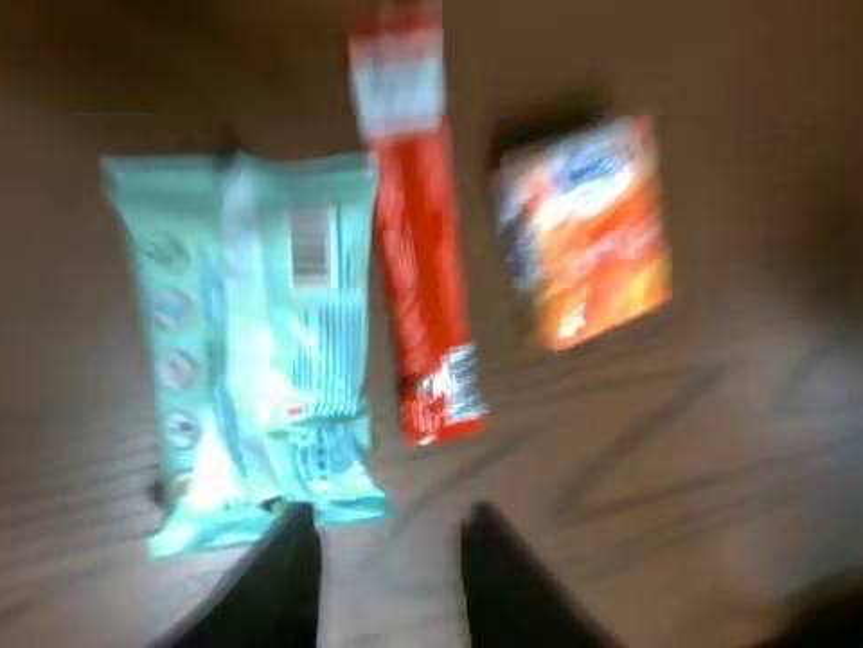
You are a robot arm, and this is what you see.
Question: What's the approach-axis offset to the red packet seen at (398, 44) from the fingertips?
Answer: ~158 millimeters

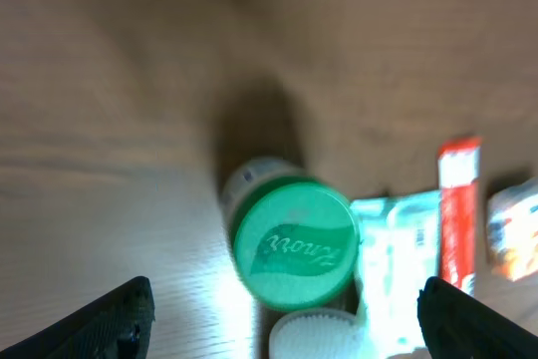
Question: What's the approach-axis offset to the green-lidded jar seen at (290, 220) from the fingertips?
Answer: ~61 millimeters

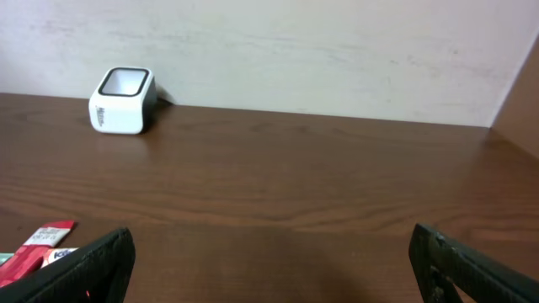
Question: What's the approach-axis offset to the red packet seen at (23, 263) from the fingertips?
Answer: ~108 millimeters

